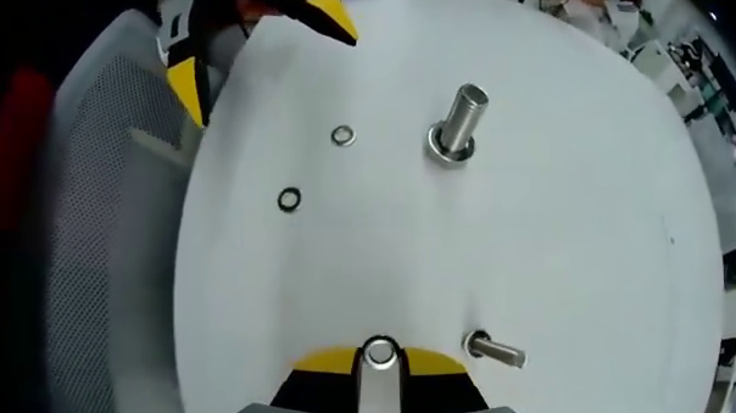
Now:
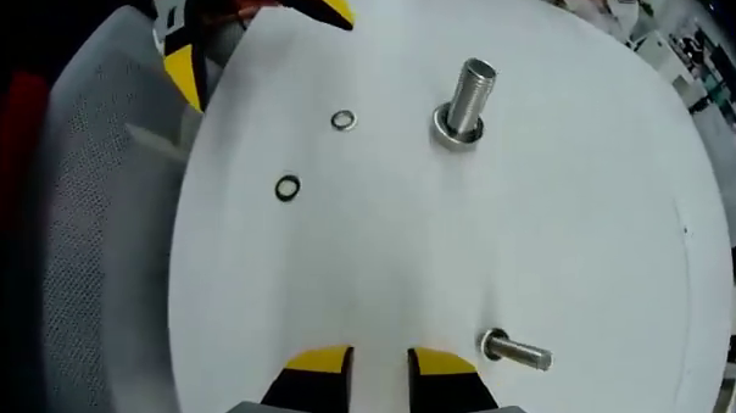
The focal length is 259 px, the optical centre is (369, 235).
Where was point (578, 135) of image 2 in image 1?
[567, 151]
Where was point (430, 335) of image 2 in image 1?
[418, 337]
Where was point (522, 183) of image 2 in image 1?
[509, 198]
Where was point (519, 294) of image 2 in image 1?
[503, 302]
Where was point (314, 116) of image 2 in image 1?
[315, 130]
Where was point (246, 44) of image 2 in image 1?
[249, 53]
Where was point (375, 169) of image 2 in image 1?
[372, 185]
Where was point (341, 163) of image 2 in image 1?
[340, 178]
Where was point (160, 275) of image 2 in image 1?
[164, 279]
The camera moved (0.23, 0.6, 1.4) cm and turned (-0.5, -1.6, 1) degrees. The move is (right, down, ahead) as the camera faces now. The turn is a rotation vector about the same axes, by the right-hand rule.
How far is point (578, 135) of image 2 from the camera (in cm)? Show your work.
Match in image 1: (567, 151)
Lens distortion: too large to triangulate
Depth ≈ 17.5 cm
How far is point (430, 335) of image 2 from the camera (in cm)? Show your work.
Match in image 1: (418, 337)
Lens distortion: too large to triangulate
Depth ≈ 14.3 cm
